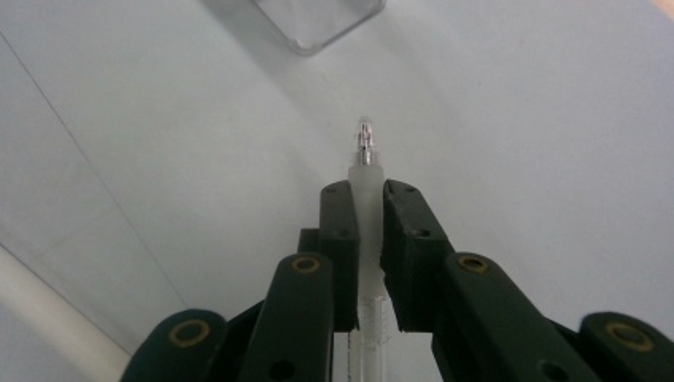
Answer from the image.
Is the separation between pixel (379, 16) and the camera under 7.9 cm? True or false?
false
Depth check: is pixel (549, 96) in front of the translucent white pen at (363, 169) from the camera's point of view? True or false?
false
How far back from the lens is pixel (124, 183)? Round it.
around 15 cm
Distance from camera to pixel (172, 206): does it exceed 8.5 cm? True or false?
true
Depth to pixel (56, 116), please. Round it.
around 15 cm
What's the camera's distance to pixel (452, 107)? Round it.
around 17 cm
